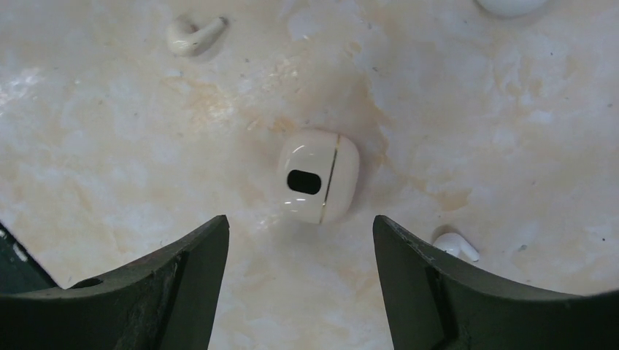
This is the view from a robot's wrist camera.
**Question:** Depth order question: does the spot at pixel column 116, row 110 come after the spot at pixel column 420, row 270 going away from the camera? True or false?
**Answer:** True

**Question:** Verify: the spot at pixel column 190, row 257 has smaller depth from the camera than the spot at pixel column 568, row 34. True or false?
**Answer:** True

**Question:** Tell me: the spot at pixel column 103, row 281 or the spot at pixel column 577, row 176, which is nearer the camera?
**Answer:** The spot at pixel column 103, row 281

**Question:** Is the spot at pixel column 535, row 144 more than 30 centimetres from where the picture was taken? True or false?
**Answer:** False

**Question:** I'm wondering how far the spot at pixel column 420, row 270 is from the spot at pixel column 190, row 257. Measure in cm.
**Answer:** About 6.9 centimetres

**Question:** Estimate the true distance between the spot at pixel column 568, row 34 and the spot at pixel column 535, row 144. Measure in cm.
**Answer:** About 5.8 centimetres

